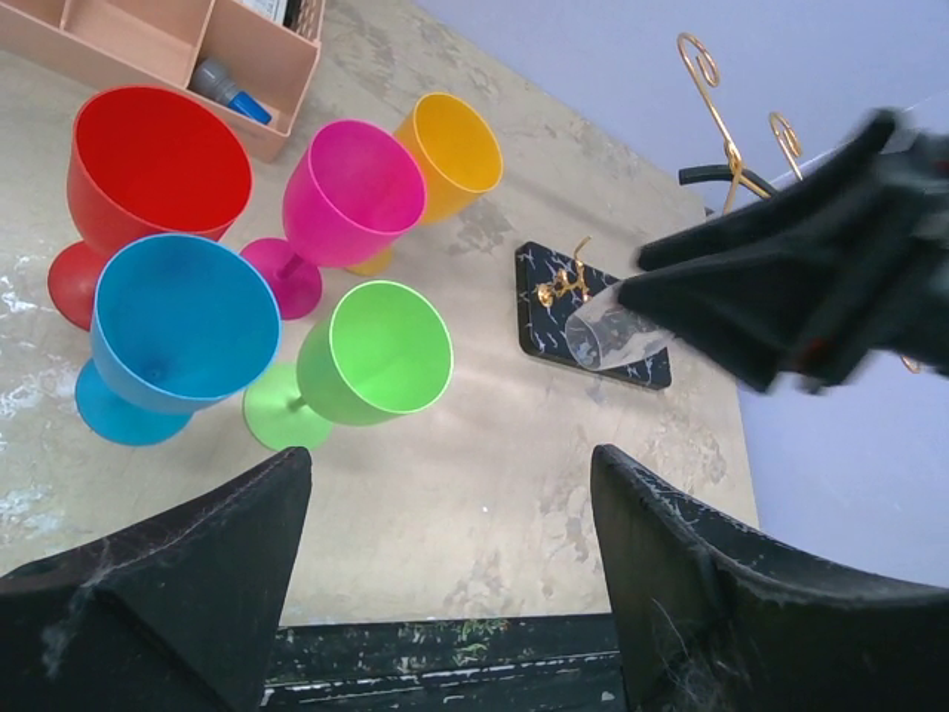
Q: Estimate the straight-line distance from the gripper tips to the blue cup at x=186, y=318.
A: 254 mm
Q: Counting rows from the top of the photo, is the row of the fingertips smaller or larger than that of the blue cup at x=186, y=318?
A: larger
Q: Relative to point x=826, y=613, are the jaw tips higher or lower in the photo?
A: higher
